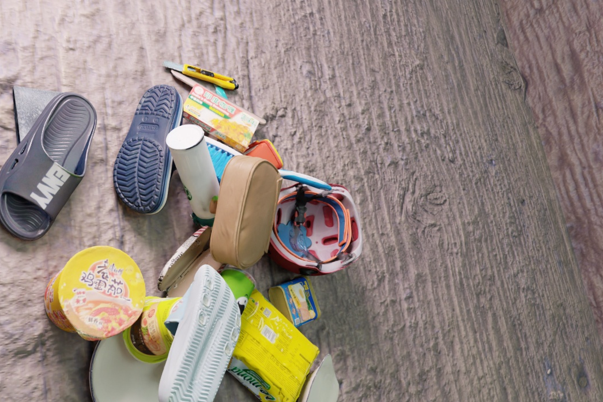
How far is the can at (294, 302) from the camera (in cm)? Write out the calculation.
Endpoints: (286, 281), (302, 324)
True size ≈ 9.9 cm
Size in pixels = √((302 - 286)² + (324 - 281)²) = 46 px
Focal length ≈ 530 px
Depth = focal length · true size / size in pixels = 530 · 9.9 / 46 = 114.1 cm
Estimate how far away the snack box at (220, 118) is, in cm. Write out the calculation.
Endpoints: (186, 99), (252, 137)
True size ≈ 15.7 cm
Size in pixels = √((252 - 186)² + (137 - 99)²) = 76 px
Depth = focal length · true size / size in pixels = 530 · 15.7 / 76 = 109.5 cm
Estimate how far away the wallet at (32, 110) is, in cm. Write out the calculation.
Endpoints: (59, 92), (18, 143)
True size ≈ 11.3 cm
Size in pixels = √((59 - 18)² + (143 - 92)²) = 65 px
Depth = focal length · true size / size in pixels = 530 · 11.3 / 65 = 92.1 cm
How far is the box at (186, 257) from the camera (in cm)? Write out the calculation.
Endpoints: (211, 227), (166, 296)
True size ≈ 15.3 cm
Size in pixels = √((211 - 166)² + (296 - 227)²) = 82 px
Depth = focal length · true size / size in pixels = 530 · 15.3 / 82 = 98.9 cm
